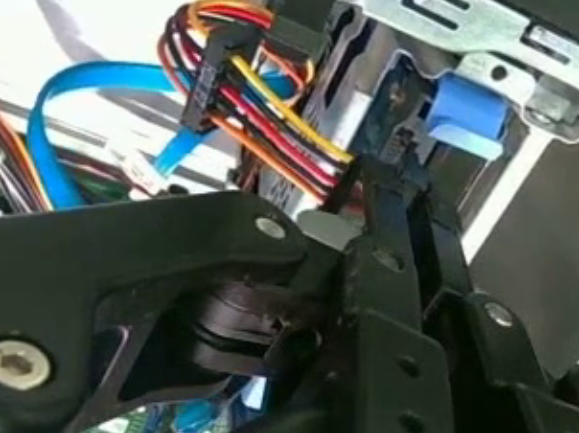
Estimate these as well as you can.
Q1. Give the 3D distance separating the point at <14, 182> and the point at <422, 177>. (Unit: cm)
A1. 15.3 centimeters

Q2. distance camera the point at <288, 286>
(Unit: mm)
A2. 111 millimeters

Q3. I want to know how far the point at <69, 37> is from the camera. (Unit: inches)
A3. 12.3 inches

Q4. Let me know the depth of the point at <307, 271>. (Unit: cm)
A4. 11.5 centimeters

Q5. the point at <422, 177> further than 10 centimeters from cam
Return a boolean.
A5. true

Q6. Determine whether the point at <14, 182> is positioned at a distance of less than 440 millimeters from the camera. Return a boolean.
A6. true

